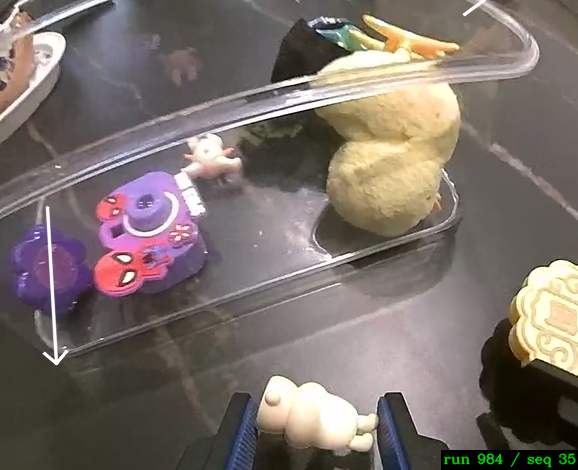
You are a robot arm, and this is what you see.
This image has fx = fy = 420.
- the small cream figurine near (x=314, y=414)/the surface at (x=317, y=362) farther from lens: surface at (x=317, y=362)
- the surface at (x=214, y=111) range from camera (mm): 95
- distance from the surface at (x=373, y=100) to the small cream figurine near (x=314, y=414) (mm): 114
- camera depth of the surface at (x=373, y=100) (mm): 153
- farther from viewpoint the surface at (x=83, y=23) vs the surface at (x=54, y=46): surface at (x=54, y=46)
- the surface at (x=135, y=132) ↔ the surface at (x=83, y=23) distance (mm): 146
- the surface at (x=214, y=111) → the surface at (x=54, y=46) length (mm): 336
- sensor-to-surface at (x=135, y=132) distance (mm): 93
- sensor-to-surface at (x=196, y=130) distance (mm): 94
